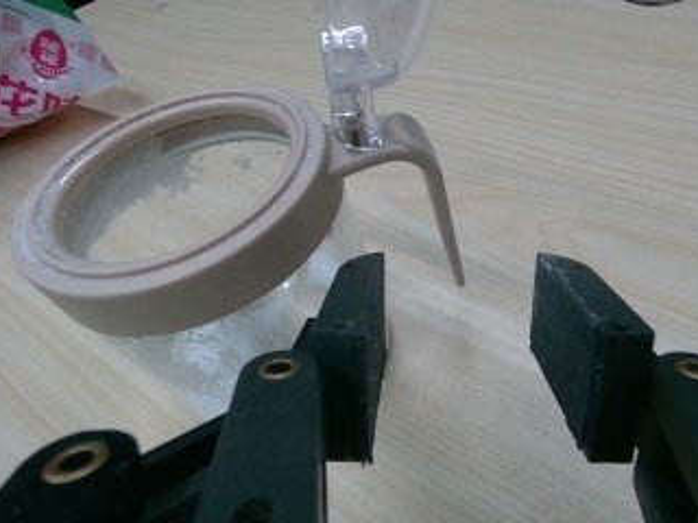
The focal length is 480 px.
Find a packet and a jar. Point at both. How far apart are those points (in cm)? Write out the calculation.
Packet: at (33, 64), depth ≈ 28.5 cm
Jar: at (236, 232), depth ≈ 10.1 cm
Difference in the image plane ≈ 22.5 cm
Depth difference = 28.5 − 10.1 = 18.4 cm
Distance = √(difference in the image plane² + depth difference²) = √(22.5² + 18.4²) = 29.1 cm
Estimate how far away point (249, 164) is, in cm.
15.5
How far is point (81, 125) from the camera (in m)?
0.337
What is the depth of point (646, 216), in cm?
20.9
